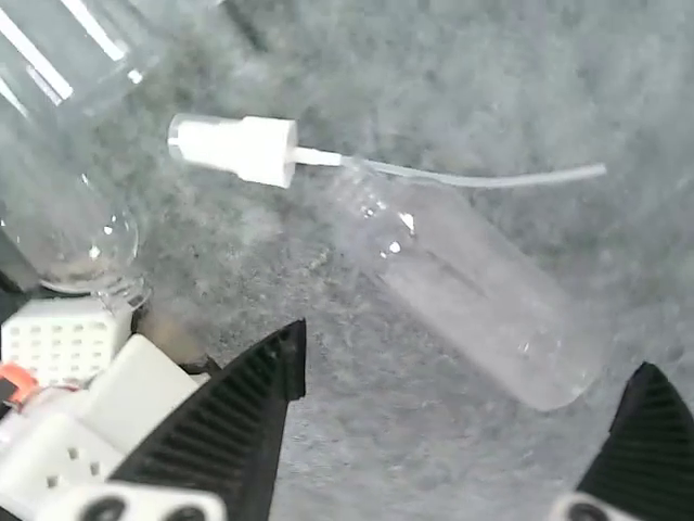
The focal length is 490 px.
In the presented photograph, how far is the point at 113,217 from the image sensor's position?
20.6 cm

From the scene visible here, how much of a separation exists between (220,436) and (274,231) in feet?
0.388

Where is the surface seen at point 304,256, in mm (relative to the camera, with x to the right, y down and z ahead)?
(-22, -2, 205)

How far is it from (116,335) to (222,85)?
11.4 cm

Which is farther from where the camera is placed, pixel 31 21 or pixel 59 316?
pixel 59 316

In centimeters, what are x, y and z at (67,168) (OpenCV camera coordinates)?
(-11.6, -3.7, 19.7)

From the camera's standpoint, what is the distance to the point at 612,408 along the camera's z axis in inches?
8.90

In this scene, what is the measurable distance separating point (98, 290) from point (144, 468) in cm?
15.6

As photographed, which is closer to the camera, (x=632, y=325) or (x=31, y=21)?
(x=31, y=21)

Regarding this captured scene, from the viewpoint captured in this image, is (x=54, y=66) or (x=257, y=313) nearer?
(x=54, y=66)

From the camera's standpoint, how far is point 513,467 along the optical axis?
25.3cm

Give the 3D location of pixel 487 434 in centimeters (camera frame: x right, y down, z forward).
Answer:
(6.5, 8.6, 24.4)

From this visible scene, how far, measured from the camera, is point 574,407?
229mm

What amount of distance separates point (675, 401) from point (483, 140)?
106 millimetres

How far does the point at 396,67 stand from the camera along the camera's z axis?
16.5cm

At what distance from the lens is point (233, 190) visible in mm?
194

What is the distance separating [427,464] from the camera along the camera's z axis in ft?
0.852

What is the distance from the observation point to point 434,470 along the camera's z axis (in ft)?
0.858

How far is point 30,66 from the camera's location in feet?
0.584

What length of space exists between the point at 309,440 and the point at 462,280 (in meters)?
0.125

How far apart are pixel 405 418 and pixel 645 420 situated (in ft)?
0.536
